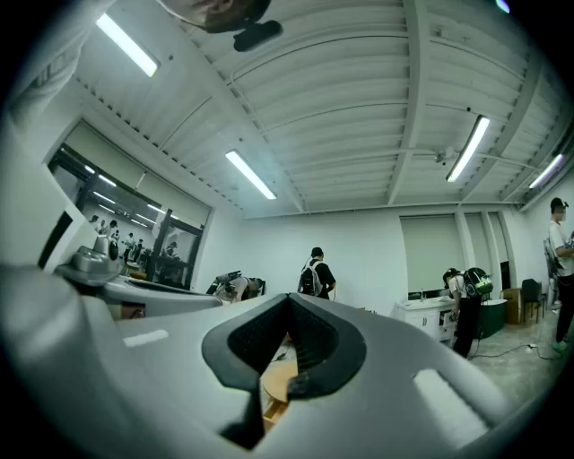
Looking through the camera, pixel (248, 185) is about 104.9 in away.
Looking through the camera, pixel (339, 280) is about 94.4 in away.
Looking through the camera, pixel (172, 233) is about 91.6 in away.
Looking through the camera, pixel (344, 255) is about 99.4 in away.
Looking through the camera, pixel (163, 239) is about 84.6 in away.
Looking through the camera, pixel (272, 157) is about 72.1 in away.
